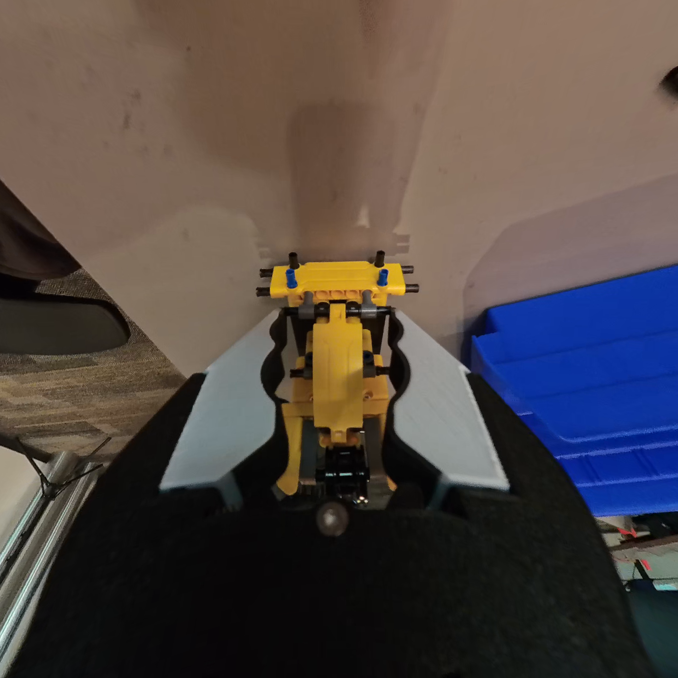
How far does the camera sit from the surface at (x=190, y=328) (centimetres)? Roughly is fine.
Looks like 21 centimetres.
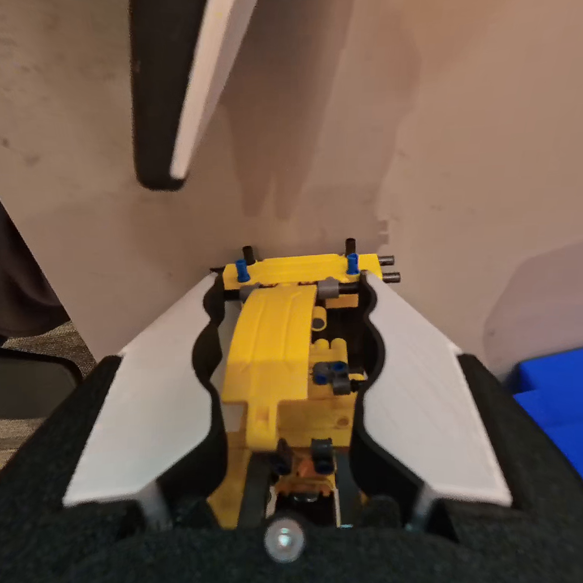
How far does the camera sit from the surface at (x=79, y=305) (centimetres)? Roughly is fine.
Looks like 21 centimetres.
